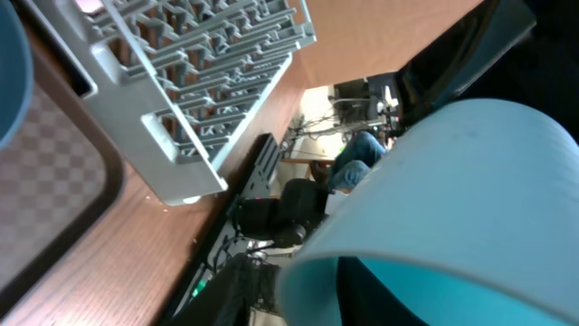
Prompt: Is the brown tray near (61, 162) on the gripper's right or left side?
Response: left

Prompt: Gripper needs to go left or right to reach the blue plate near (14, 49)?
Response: left

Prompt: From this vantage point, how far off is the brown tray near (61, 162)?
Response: 268 millimeters

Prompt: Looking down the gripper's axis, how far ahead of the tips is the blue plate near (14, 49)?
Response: 154 millimeters

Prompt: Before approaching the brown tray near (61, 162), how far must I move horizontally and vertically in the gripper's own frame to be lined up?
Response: left 212 millimeters, down 45 millimeters

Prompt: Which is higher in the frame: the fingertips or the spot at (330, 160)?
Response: the spot at (330, 160)

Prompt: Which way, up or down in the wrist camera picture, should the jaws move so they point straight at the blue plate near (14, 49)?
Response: up

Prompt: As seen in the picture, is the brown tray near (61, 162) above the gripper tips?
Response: yes

